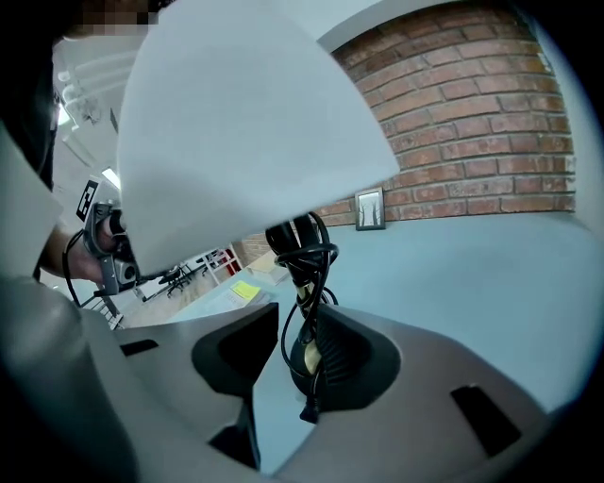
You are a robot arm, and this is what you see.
Question: Depth of pixel [431, 208] from the viewer?
Answer: About 38.2 cm.

Question: Seen from the camera, which is farther off, pixel [238, 245] or pixel [188, 274]?
Answer: Pixel [188, 274].

Question: Find the depth of pixel [367, 235].
Answer: About 48.3 cm.

Question: Pixel [236, 248] — depth?
Answer: About 210.2 cm.

Question: How far is pixel [332, 276] from me, looking through this camera?
Answer: About 36.4 cm.

Question: Camera distance of pixel [342, 287]?
Answer: About 31.8 cm.

